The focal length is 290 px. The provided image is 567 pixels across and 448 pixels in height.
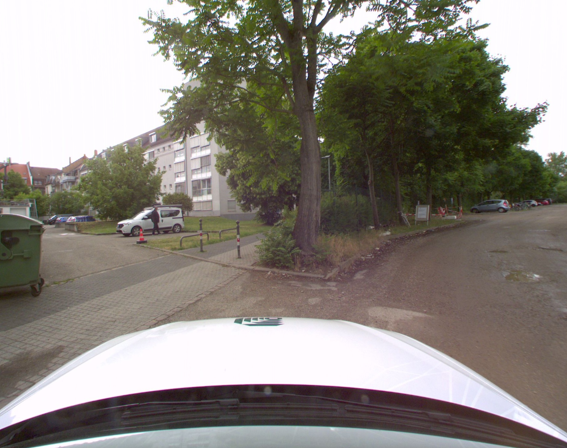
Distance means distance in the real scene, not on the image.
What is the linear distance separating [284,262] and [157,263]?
366 centimetres

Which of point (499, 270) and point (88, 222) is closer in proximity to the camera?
point (499, 270)

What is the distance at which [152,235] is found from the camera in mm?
17436

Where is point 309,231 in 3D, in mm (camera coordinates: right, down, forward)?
(572, 165, 6989)

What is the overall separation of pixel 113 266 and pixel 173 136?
12.7 feet

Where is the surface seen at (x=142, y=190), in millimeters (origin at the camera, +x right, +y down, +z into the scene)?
(-13930, -3193, 27320)

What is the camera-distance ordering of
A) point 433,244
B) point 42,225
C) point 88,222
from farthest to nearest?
point 88,222
point 433,244
point 42,225

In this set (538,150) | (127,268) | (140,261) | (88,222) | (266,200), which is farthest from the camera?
(538,150)

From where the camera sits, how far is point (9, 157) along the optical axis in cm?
1225

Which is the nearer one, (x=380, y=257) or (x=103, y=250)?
(x=380, y=257)

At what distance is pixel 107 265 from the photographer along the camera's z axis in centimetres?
769

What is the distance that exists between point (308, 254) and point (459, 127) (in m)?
13.2

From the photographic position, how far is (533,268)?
6.79 m

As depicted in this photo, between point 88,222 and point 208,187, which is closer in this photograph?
point 88,222

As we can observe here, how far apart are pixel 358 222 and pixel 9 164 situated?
1618 centimetres

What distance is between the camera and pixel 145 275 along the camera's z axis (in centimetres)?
641

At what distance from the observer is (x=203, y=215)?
39.8 meters

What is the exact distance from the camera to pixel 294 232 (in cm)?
710

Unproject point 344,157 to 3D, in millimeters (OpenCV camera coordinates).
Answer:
(2909, -3249, 14592)

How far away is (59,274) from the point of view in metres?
6.61

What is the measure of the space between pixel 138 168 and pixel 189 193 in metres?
13.2

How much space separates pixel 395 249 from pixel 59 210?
252 ft

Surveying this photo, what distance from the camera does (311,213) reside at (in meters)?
6.92
